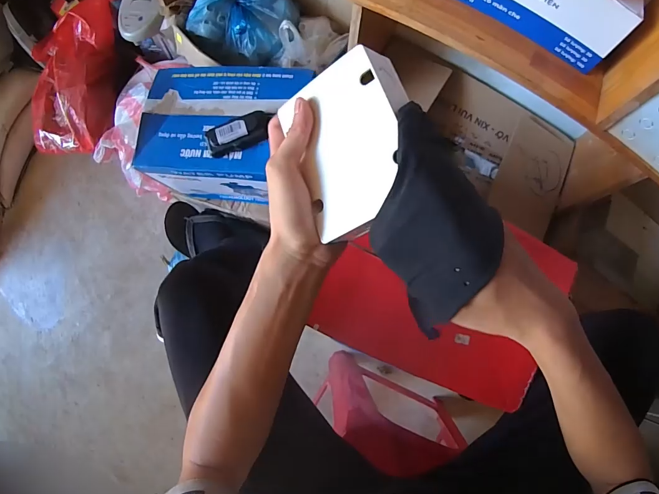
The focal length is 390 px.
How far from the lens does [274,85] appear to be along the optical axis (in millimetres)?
619

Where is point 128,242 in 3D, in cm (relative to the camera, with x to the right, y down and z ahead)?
(-63.9, -1.0, 109.6)

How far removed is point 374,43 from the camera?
2.354 feet

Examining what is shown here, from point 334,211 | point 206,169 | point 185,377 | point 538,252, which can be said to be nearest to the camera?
point 334,211

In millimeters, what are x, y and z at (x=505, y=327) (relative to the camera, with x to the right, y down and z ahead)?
(122, 58, 247)

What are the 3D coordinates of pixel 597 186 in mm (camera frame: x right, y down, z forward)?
(464, -105, 547)

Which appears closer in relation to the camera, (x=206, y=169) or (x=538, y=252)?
(x=538, y=252)

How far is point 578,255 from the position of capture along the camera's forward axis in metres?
0.611

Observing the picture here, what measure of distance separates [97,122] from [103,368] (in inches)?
28.89

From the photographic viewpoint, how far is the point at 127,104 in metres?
0.875

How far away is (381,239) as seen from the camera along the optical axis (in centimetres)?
26.2

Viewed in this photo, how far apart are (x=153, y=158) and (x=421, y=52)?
0.575 metres

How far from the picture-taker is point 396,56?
735 millimetres

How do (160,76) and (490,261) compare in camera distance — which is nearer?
(490,261)

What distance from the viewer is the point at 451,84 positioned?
28.93 inches

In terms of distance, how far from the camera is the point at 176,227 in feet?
2.871

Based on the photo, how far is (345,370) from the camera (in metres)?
0.847

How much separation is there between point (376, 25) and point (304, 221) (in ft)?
2.042

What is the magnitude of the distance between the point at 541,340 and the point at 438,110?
631 millimetres

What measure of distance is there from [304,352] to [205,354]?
69.8 cm

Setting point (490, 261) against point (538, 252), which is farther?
point (538, 252)

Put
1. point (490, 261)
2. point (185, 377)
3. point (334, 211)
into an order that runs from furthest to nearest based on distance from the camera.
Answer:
point (185, 377)
point (334, 211)
point (490, 261)

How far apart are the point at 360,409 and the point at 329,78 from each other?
1.683ft
